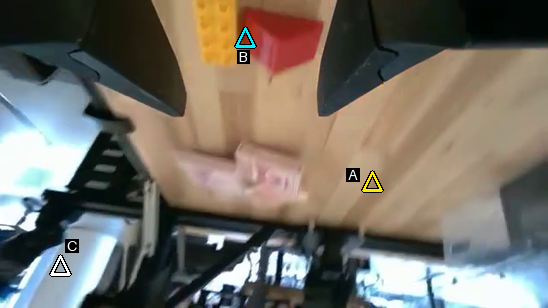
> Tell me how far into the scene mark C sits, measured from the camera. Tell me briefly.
Mark C sits about 3255 millimetres away.
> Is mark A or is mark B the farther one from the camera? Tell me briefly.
It would be mark A.
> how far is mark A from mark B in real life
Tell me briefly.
I'd say 295 millimetres.
